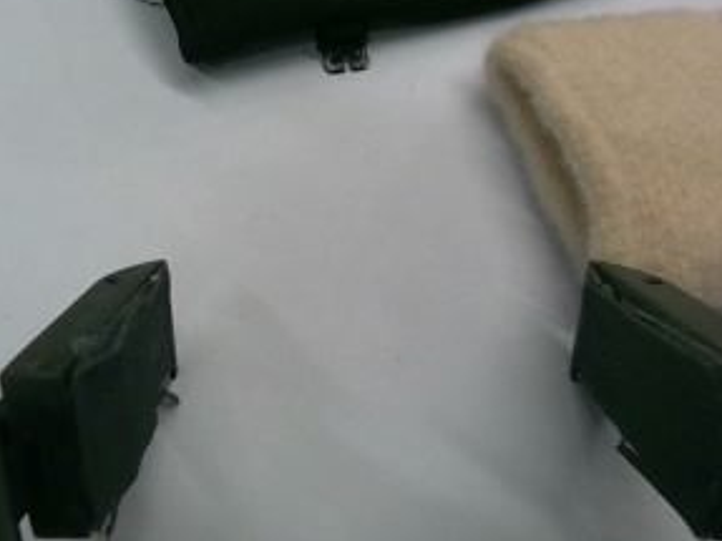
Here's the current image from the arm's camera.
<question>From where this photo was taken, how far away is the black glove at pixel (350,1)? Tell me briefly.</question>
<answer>The black glove at pixel (350,1) lies at roughly 14.6 cm from the camera.</answer>
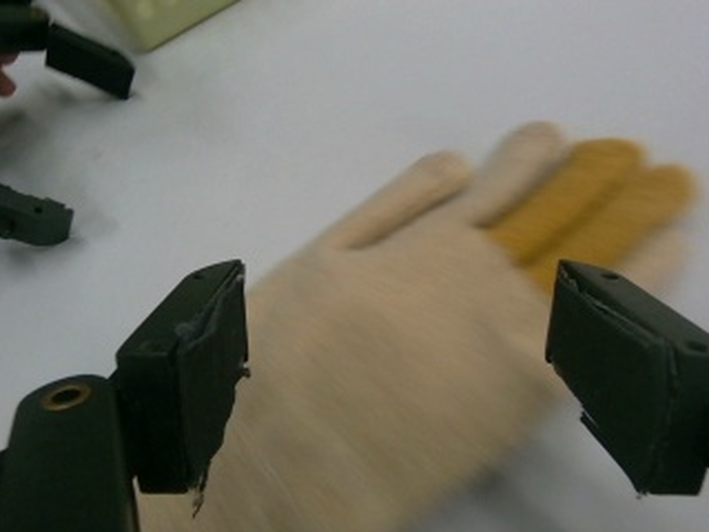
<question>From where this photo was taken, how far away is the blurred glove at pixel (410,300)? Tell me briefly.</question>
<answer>The blurred glove at pixel (410,300) lies at roughly 14.6 cm from the camera.</answer>
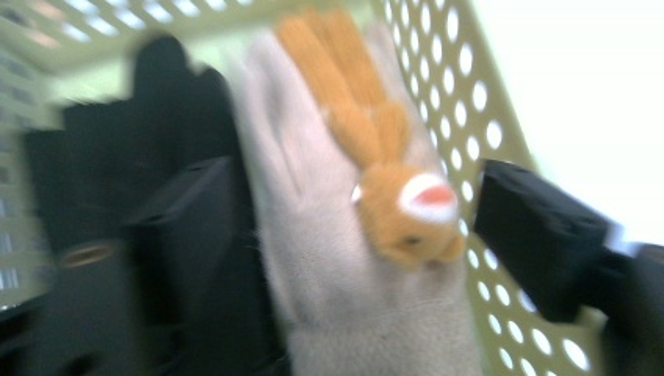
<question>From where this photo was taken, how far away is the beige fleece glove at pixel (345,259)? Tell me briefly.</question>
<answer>The beige fleece glove at pixel (345,259) lies at roughly 11.0 cm from the camera.</answer>
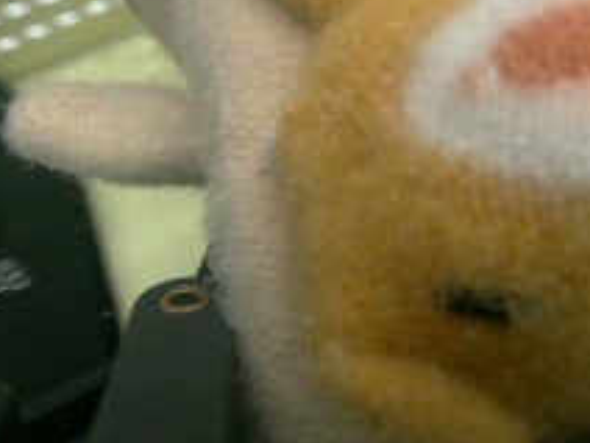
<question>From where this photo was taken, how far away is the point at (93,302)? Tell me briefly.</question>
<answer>The point at (93,302) lies at roughly 24.6 cm from the camera.</answer>
